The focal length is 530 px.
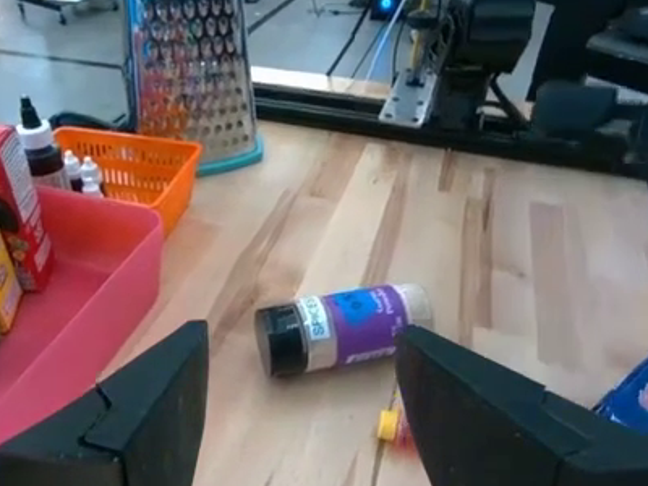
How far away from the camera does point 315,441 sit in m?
0.309

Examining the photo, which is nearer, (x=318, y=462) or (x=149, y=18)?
(x=318, y=462)

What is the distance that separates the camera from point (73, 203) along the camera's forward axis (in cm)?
38.3

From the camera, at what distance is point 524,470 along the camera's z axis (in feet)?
0.223

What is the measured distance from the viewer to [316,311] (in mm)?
330

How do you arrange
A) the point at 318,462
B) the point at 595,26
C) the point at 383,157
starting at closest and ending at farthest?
the point at 318,462
the point at 383,157
the point at 595,26

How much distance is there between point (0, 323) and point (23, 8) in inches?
176.97

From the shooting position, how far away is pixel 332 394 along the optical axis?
1.106 ft

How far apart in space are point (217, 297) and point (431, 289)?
0.552 ft

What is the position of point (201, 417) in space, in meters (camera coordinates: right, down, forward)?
(-0.023, 0.033, 0.096)

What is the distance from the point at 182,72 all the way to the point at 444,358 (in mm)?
471

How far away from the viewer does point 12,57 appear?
10.132 ft

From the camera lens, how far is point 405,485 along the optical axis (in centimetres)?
29.3

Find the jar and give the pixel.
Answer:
(341, 328)

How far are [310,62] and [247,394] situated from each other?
3110 millimetres

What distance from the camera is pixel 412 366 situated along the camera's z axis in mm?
100

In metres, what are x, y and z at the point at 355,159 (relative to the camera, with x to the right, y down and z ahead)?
(0.033, -0.092, 0.591)

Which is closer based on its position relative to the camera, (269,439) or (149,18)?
(269,439)
